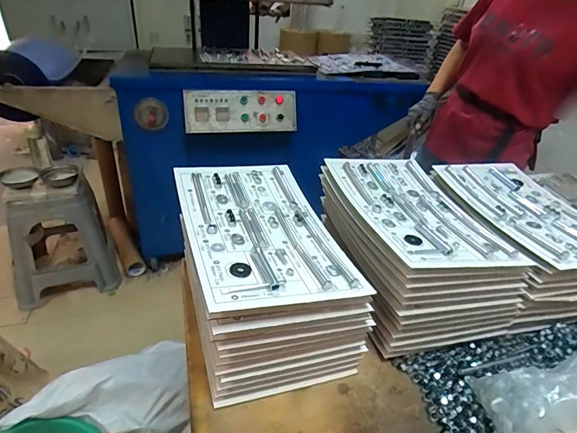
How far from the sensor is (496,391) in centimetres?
53.9

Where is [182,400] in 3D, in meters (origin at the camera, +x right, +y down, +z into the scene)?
(-0.315, 0.548, 1.121)

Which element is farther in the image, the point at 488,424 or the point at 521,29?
the point at 521,29

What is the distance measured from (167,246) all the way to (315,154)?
2.816ft

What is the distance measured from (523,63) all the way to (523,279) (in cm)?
67.4

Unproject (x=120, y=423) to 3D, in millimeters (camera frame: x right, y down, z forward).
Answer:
(-467, 573, 1045)

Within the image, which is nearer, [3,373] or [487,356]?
[487,356]

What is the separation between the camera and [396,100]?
1.79 meters

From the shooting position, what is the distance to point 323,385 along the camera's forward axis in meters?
0.61

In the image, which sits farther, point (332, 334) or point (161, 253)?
point (161, 253)

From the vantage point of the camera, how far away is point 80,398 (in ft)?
3.34

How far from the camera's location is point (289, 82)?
62.90 inches

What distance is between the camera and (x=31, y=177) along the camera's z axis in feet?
4.96

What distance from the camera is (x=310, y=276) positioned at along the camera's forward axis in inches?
21.49

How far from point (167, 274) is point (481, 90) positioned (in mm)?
1535

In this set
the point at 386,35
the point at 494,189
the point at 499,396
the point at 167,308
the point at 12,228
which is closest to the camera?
the point at 499,396

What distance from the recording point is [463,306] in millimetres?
630

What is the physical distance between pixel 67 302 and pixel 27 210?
0.45m

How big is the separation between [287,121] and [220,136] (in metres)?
0.29

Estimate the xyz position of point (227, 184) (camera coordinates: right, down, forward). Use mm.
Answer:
(-119, -63, 732)

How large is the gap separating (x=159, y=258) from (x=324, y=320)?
1.52 metres

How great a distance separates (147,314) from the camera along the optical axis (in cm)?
172.9

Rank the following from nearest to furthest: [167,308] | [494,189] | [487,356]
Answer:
[487,356] < [494,189] < [167,308]
